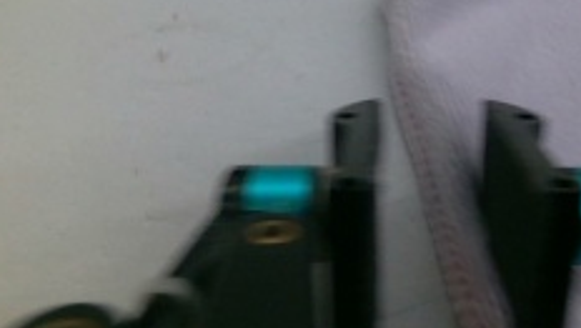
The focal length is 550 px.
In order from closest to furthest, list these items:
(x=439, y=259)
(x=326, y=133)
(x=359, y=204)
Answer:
(x=359, y=204) < (x=439, y=259) < (x=326, y=133)

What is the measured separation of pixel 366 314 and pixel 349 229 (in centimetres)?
1.5

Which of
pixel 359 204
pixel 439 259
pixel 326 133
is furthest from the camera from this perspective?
pixel 326 133

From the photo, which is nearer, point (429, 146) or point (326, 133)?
point (429, 146)

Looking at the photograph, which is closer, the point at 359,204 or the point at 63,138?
the point at 359,204

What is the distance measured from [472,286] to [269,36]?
0.077m

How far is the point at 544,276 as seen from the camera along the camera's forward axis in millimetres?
72

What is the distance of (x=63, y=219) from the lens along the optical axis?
0.116m

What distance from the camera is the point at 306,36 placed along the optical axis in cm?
13.3

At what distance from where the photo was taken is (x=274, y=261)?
0.211ft

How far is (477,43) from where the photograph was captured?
0.115 m

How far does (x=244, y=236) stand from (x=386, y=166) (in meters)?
0.039

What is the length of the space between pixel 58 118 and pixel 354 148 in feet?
0.249

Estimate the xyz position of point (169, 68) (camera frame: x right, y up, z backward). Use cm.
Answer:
(-2.8, 2.2, -13.1)

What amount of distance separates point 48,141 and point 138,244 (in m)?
0.032

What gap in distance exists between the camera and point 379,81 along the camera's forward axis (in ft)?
0.401

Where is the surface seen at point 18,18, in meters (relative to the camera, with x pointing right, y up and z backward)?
(-0.065, 0.036, -0.141)

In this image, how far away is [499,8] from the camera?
0.123 m

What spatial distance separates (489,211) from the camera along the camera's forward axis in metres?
0.088

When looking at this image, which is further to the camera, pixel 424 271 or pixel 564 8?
pixel 564 8

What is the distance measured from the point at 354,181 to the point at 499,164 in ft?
0.088

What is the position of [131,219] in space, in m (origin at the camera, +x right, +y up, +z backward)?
(-0.031, -0.011, -0.115)

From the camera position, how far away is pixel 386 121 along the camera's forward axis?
0.104 m
